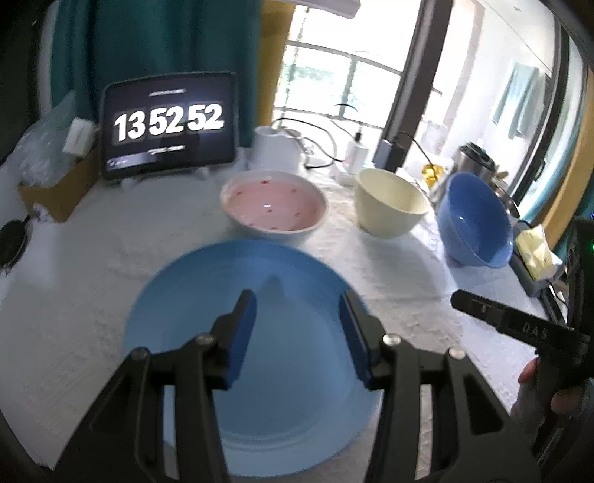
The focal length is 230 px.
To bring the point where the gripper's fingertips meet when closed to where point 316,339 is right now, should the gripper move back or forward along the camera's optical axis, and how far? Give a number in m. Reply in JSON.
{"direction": "forward", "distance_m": 0.053}

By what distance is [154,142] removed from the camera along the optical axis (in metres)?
0.290

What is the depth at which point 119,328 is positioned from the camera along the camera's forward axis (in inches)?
5.90

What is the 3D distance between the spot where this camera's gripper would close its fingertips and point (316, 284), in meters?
0.078

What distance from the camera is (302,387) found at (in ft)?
0.500

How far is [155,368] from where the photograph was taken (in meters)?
0.063

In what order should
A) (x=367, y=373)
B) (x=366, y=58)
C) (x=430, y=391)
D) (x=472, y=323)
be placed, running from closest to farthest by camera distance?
(x=367, y=373) → (x=430, y=391) → (x=472, y=323) → (x=366, y=58)

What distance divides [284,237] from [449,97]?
2397 mm

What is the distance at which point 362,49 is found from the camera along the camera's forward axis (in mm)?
1342

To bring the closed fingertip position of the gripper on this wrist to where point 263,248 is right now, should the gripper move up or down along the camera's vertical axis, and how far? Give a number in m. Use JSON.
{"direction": "up", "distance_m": 0.026}

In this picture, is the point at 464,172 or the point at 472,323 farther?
the point at 464,172

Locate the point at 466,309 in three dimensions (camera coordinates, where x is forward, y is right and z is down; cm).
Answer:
(14.5, 14.4, 5.9)

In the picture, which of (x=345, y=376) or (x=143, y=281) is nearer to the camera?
(x=345, y=376)

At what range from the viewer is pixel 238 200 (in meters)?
0.261

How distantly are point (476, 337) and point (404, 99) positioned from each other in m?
0.546

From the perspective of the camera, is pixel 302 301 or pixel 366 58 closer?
pixel 302 301

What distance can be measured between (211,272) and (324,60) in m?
1.962

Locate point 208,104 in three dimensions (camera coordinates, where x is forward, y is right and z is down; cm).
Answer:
(31.2, -14.5, -22.6)

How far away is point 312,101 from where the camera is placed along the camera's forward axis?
1701 millimetres

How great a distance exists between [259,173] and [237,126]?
0.461ft

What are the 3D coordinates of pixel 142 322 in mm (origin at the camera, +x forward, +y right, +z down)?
(137, -117, 63)

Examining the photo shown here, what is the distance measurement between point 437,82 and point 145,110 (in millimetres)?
2478

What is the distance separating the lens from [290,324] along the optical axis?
0.622 feet

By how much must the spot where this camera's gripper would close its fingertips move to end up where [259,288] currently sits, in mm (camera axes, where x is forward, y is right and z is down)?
(74, -33, 11)

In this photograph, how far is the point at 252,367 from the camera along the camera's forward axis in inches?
6.31

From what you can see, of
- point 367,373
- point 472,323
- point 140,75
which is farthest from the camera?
point 140,75

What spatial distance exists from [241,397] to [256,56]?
452 mm
